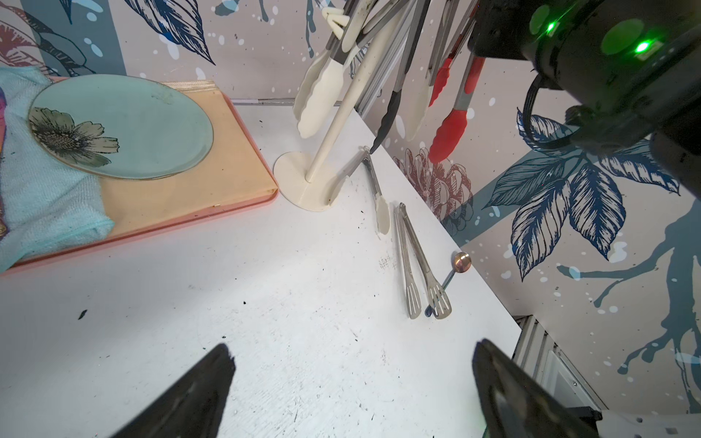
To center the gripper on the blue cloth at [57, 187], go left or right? left
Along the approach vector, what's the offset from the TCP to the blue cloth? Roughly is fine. around 0.20 metres
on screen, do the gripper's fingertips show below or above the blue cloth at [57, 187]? below
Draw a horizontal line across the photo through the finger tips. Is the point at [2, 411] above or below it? below
